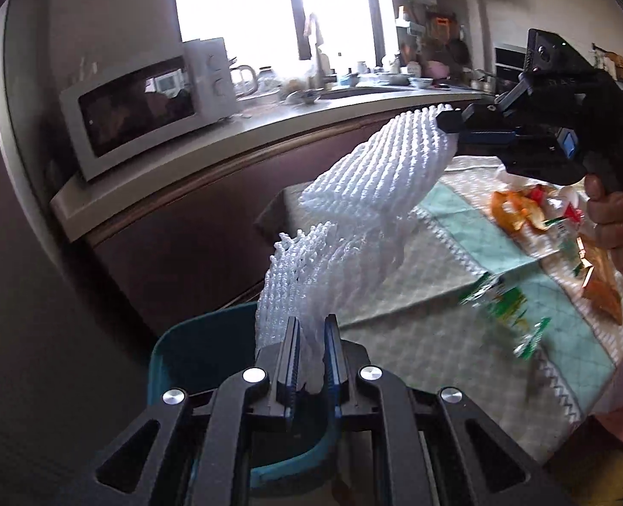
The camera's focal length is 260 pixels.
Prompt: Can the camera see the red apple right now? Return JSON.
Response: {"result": false}

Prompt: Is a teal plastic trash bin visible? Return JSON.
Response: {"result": true}

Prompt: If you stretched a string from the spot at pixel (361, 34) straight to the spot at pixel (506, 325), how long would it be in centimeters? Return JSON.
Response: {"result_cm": 193.5}

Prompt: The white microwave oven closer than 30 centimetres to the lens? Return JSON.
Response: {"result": false}

